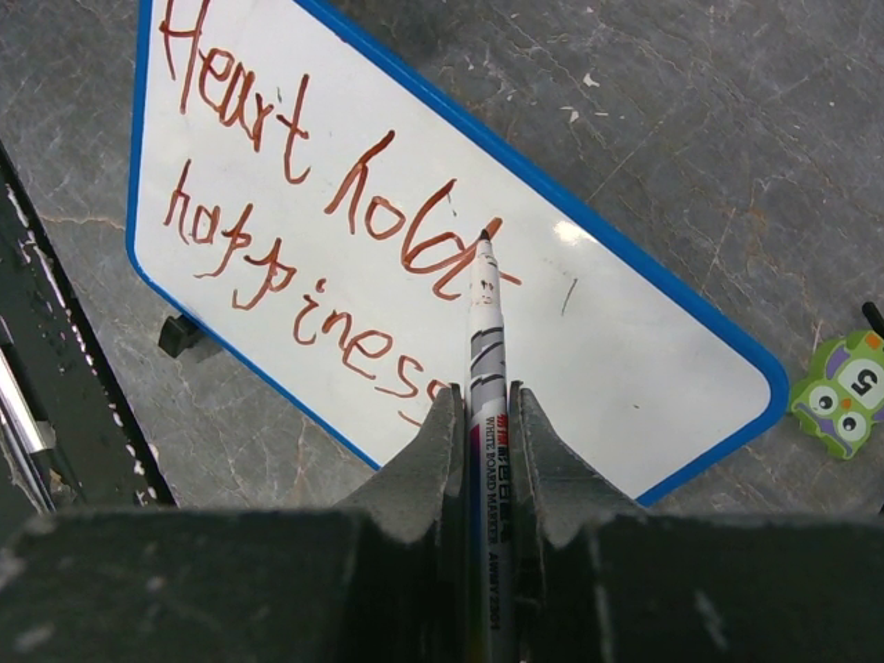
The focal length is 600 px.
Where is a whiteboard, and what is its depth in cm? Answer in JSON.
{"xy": [323, 183], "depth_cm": 25.1}
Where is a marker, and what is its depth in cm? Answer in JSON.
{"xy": [482, 397], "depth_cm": 12.7}
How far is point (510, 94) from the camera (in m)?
0.376
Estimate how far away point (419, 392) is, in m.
0.296
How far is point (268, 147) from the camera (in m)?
0.254
